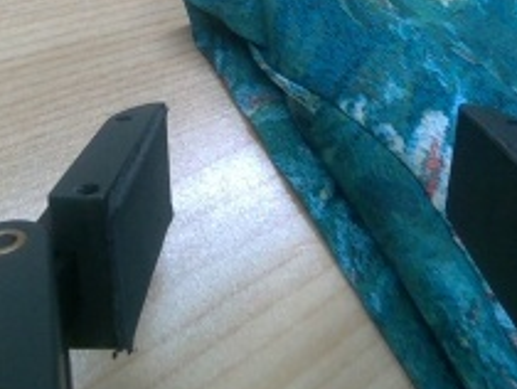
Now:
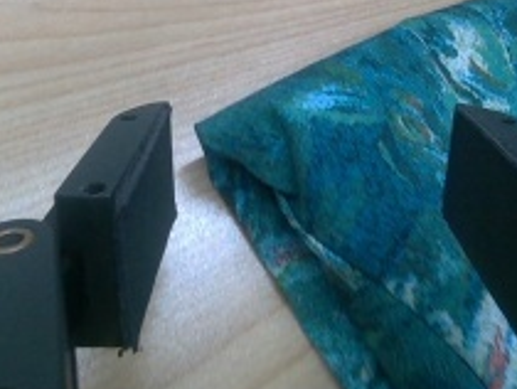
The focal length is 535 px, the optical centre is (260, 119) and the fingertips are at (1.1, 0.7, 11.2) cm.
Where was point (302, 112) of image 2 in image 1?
out of view
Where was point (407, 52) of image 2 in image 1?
out of view
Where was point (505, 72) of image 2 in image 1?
out of view
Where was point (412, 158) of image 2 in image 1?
[367, 11]
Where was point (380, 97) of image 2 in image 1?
out of view
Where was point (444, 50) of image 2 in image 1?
out of view
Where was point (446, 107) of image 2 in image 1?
out of view
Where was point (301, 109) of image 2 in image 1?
out of view
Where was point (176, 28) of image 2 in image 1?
out of view
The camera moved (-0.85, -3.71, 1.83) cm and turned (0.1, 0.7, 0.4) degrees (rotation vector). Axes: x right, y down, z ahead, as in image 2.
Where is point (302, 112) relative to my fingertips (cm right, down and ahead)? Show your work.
Match in image 1: out of view, so can't triangulate
Estimated depth ≈ 12.0 cm
Right of the camera = (x - centre x) * depth / focal length = (302 - 260) * 12.0 / 535 = 0.9 cm
Down from the camera = (y - centre y) * depth / focal length = (112 - 119) * 12.0 / 535 = -0.2 cm
Offset = (right, down, depth) - fingertips = (0.9, -0.2, 12.0) - (1.1, 0.7, 11.2) = (-0.2, -0.9, 0.8) cm
Between the fingers? maybe
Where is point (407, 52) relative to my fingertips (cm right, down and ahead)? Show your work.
Match in image 1: out of view, so can't triangulate
Estimated depth ≈ 14.8 cm
Right of the camera = (x - centre x) * depth / focal length = (407 - 260) * 14.8 / 535 = 4.1 cm
Down from the camera = (y - centre y) * depth / focal length = (52 - 119) * 14.8 / 535 = -1.9 cm
Offset = (right, down, depth) - fingertips = (4.1, -1.9, 14.8) - (1.1, 0.7, 11.2) = (3.0, -2.6, 3.6) cm
Between the fingers? no
